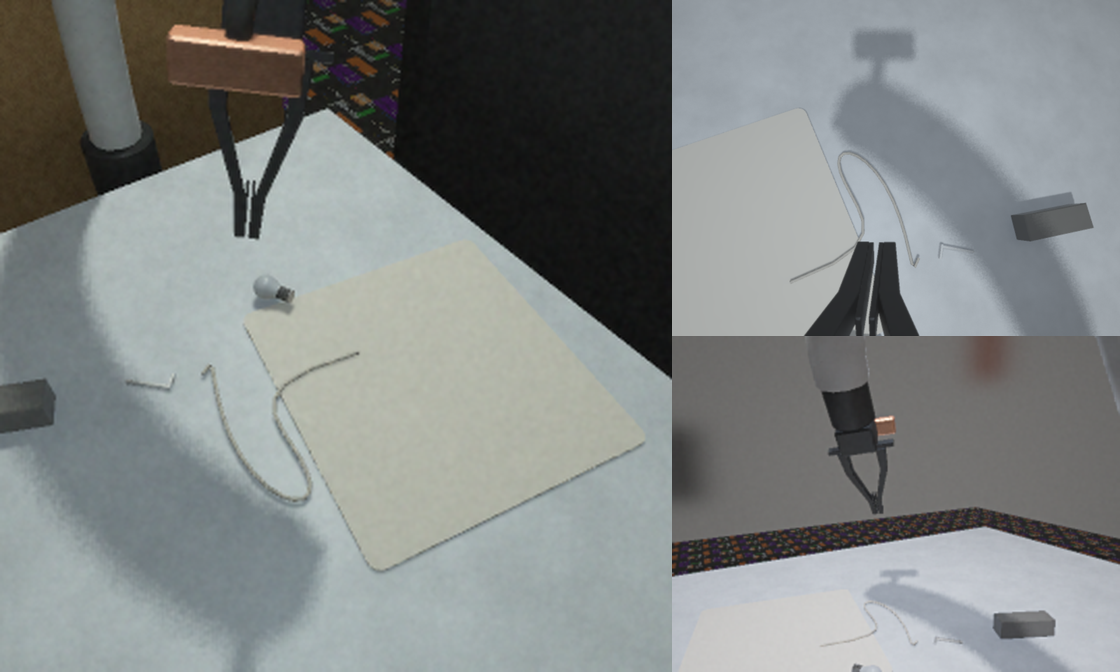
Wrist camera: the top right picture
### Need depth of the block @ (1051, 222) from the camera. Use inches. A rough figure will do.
12 inches

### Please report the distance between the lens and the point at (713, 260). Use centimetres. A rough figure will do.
27 centimetres

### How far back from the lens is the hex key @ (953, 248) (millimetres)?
307 millimetres

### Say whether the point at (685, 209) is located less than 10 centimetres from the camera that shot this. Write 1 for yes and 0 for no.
0

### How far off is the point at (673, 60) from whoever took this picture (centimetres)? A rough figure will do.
31 centimetres

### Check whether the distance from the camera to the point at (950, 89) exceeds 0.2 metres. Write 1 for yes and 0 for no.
1

